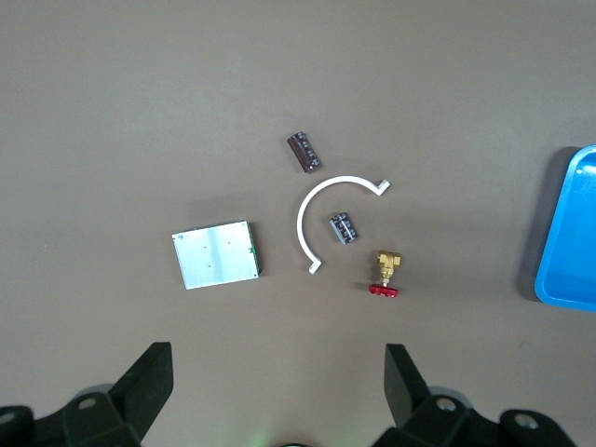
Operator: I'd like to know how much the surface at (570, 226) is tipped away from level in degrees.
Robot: 0 degrees
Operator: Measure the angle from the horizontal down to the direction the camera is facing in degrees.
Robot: 80 degrees
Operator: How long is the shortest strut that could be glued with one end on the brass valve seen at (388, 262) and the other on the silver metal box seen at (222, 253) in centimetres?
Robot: 20 cm
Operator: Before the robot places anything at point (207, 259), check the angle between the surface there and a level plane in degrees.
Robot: 0 degrees
